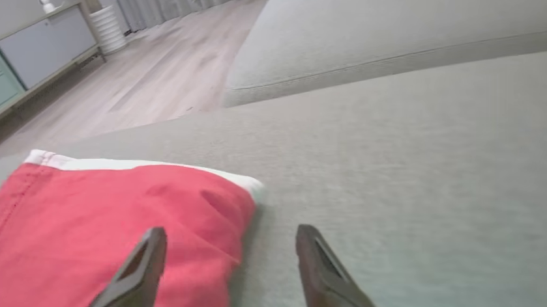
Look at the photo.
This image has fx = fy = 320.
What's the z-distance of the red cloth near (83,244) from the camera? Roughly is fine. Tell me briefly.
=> Maybe 142 millimetres.
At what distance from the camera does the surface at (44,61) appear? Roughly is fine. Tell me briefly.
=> Close to 2176 millimetres.
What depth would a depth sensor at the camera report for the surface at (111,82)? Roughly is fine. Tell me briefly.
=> 2184 millimetres from the camera.
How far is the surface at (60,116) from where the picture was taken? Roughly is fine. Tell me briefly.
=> Somewhere near 1876 millimetres.
